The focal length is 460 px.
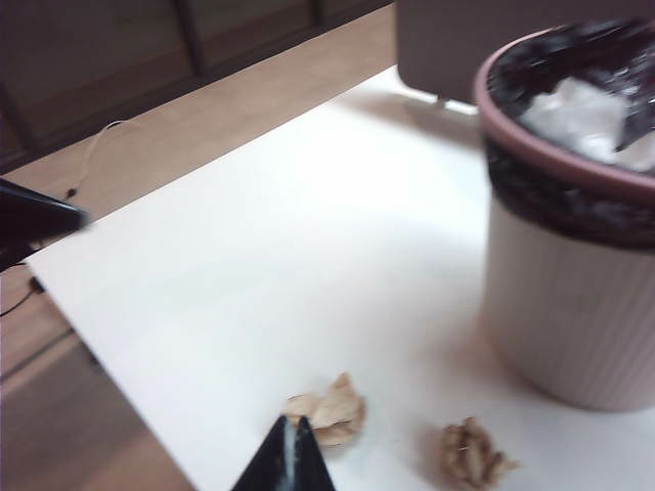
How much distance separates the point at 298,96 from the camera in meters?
2.743

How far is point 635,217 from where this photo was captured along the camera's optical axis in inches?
9.29

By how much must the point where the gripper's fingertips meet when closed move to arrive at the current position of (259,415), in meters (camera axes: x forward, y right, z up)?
(0.342, -0.060, -0.124)

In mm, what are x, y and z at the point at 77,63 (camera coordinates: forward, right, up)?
(2484, -1361, 958)

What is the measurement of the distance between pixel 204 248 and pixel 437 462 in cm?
39.7

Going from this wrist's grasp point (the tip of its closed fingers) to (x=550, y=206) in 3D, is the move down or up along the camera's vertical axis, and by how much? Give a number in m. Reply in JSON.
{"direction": "up", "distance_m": 0.058}

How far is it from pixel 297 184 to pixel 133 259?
0.259 m

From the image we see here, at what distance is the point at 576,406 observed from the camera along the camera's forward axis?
412 mm

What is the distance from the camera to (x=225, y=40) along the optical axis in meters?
3.078

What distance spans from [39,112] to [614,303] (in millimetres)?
2838

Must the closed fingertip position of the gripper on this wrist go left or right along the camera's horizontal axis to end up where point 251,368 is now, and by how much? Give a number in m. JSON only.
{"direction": "left", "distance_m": 0.075}

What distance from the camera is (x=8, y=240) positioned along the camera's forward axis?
24.7 centimetres

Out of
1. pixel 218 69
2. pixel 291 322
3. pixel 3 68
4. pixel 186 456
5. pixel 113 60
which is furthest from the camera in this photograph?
pixel 218 69

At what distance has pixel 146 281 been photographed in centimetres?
59.3

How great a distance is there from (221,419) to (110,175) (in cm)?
212.7

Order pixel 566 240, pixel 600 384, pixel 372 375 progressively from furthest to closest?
pixel 372 375 → pixel 600 384 → pixel 566 240

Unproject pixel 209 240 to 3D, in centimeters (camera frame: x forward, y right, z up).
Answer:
(64.1, -17.1, 0.4)

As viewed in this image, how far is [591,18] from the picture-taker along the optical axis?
59.6cm

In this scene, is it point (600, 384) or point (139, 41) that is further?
point (139, 41)

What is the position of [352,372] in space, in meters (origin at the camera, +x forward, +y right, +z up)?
(0.461, 0.019, -0.128)

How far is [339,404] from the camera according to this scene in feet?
1.382

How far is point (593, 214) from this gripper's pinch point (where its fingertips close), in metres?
0.213

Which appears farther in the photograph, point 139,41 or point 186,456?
point 139,41

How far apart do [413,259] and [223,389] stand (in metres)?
0.267

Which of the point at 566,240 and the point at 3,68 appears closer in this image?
the point at 566,240

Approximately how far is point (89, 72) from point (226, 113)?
75.2cm

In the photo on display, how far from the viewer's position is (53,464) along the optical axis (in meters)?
1.235
